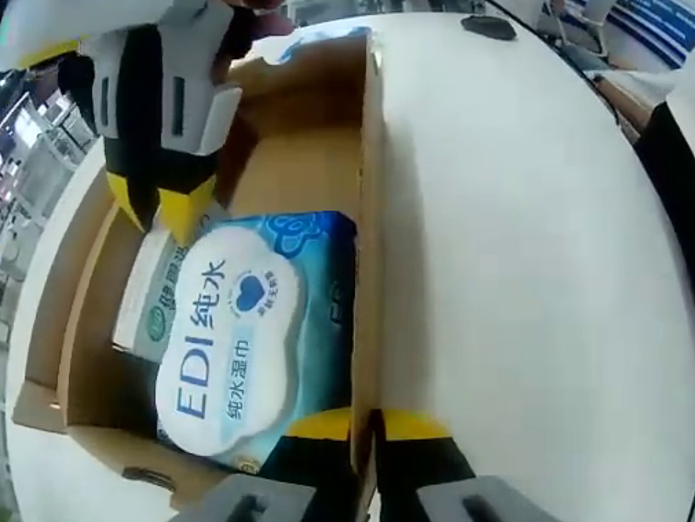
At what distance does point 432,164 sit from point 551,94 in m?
0.215

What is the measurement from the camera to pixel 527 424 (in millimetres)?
117

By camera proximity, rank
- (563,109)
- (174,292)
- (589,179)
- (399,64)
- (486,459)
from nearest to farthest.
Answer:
(486,459)
(174,292)
(589,179)
(563,109)
(399,64)

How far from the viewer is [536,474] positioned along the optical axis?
0.332 ft

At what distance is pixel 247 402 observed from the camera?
100 mm

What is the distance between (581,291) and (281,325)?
0.180 meters

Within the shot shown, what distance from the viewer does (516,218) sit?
6.97 inches

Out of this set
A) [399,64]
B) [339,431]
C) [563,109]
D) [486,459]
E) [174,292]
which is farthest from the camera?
[399,64]

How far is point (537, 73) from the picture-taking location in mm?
266

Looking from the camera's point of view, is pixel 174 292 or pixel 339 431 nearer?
pixel 339 431

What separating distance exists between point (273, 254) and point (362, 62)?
178 mm

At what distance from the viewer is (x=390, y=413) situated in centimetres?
9.6

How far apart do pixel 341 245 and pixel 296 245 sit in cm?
2.2

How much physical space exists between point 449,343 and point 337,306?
0.225 ft

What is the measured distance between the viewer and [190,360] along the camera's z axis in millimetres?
112

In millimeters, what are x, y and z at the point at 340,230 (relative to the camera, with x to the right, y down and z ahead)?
(-3, -15, 144)

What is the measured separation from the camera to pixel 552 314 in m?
0.142

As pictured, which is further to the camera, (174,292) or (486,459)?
(174,292)

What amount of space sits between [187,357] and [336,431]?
0.252 feet

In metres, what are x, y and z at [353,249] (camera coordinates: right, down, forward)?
(0.003, -0.006, 0.150)

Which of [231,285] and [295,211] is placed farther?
[295,211]

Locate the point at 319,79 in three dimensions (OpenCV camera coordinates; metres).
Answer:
(-0.025, -0.156, 0.214)

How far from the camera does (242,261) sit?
130 millimetres
